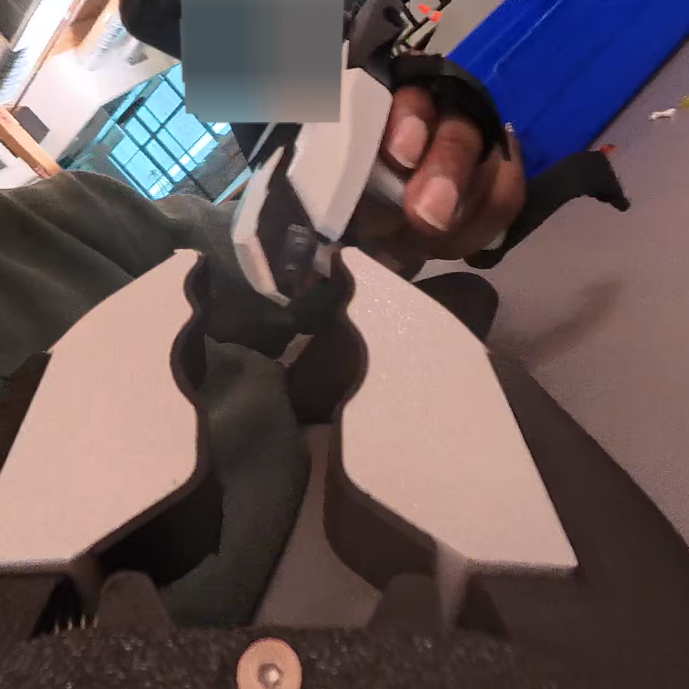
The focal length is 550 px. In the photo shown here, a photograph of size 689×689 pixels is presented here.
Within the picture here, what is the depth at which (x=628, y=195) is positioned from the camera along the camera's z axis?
0.37 meters

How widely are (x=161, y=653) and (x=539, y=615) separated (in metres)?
0.04

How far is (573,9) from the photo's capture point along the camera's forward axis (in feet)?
1.35

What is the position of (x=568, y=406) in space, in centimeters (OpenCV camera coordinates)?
(9.9, 2.6, 27.1)

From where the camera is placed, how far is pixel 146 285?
0.347 feet

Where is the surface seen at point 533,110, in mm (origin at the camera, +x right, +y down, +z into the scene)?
(136, -176, 413)

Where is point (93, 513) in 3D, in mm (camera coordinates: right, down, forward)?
(-32, 21, 66)

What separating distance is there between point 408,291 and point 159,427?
5.7 cm

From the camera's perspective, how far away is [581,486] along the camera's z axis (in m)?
0.08

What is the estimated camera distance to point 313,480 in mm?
356

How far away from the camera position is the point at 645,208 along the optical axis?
0.35 m

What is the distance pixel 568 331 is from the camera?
0.31 m

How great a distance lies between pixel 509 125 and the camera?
0.40 metres

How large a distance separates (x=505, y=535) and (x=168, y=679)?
0.04 meters

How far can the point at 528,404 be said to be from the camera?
9.0 cm
